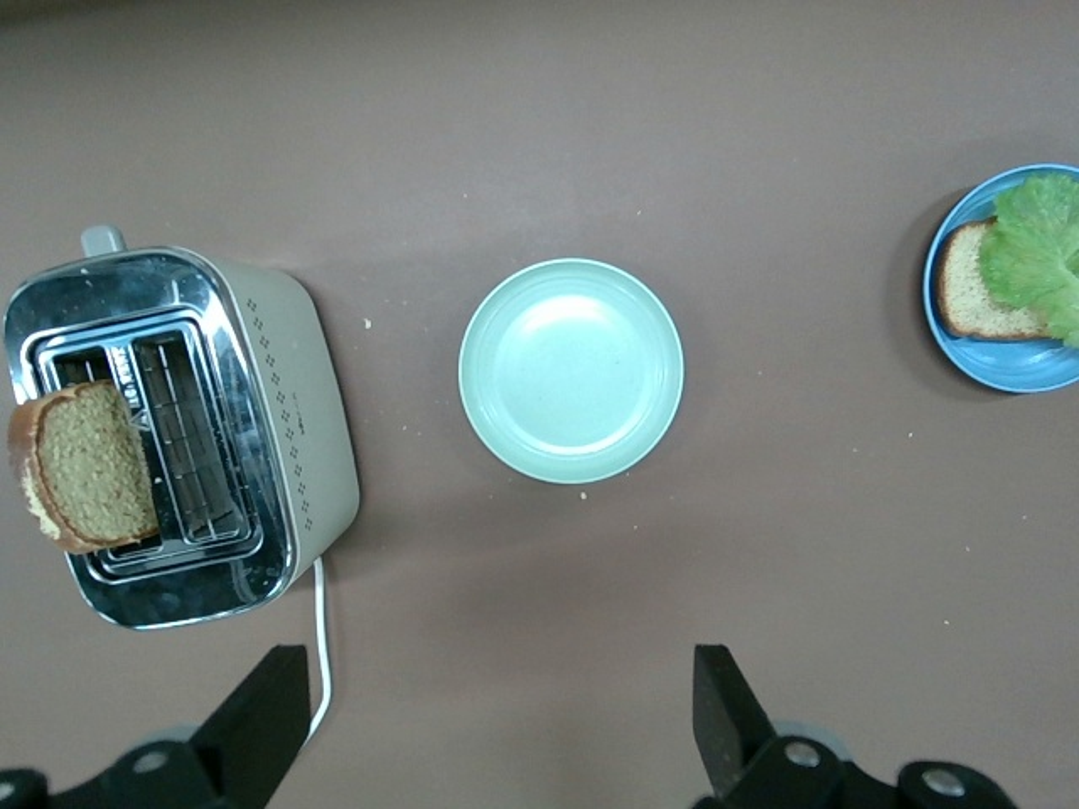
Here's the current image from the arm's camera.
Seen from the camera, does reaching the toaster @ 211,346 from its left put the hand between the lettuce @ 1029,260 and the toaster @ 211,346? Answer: no
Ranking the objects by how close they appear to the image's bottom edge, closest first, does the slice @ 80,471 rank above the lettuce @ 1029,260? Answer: yes
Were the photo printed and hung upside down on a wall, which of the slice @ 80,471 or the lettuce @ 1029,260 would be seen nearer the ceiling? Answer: the slice
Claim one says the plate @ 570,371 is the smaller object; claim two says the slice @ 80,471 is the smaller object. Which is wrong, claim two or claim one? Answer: claim one
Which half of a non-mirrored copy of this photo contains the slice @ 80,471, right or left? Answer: left
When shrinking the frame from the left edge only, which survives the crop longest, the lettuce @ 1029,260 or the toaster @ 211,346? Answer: the lettuce
